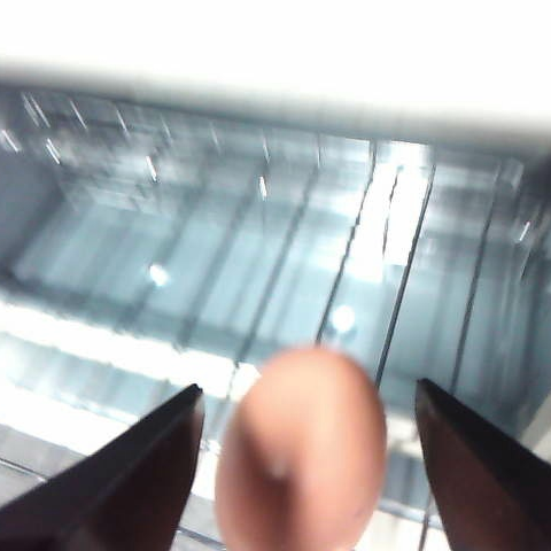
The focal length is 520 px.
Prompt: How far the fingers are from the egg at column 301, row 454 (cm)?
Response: 1.4 centimetres.

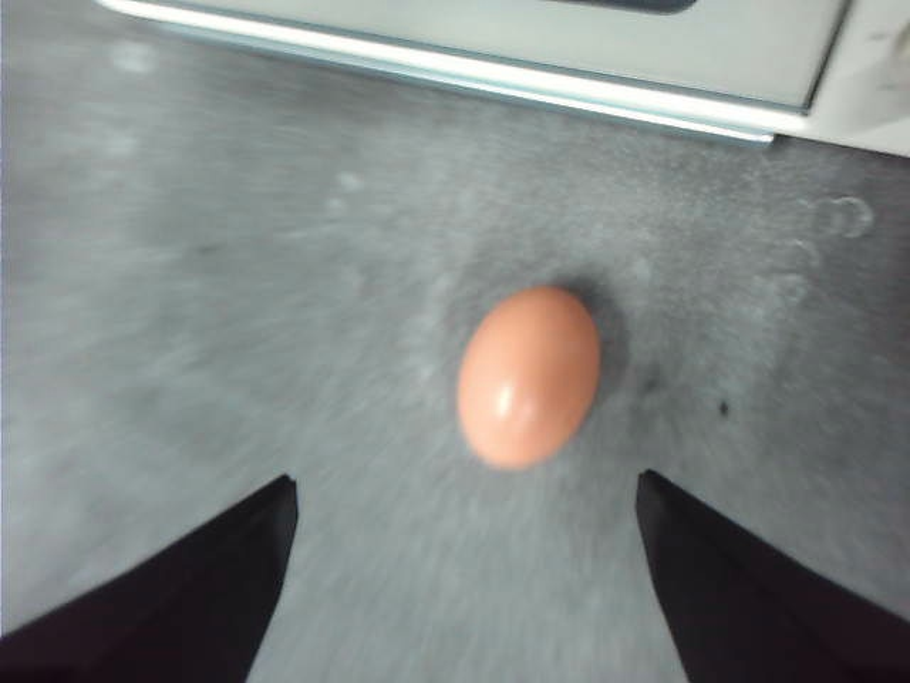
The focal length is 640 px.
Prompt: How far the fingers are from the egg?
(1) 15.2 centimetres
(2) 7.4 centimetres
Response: (2)

